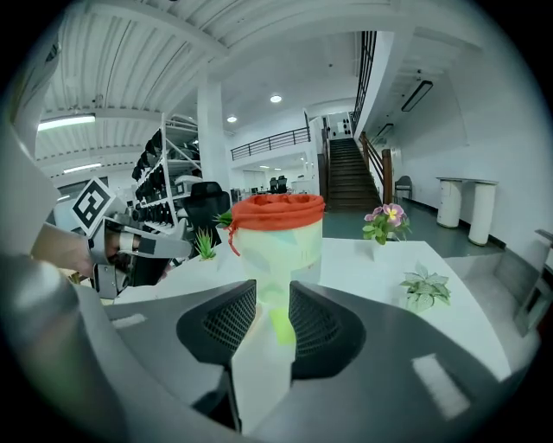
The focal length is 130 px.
Depth of the container at 279,233 from the viewer?
=> 18.3 cm.
Depth of the green block at 281,327 from the viewer?
=> 17.7 cm.
Depth of the spot at 279,172 from the viewer?
=> 547.7 cm.
Depth of the spot at 216,116 from the viewer?
=> 135.4 cm.
Depth of the spot at 304,234 from the viewer?
=> 19.1 cm.
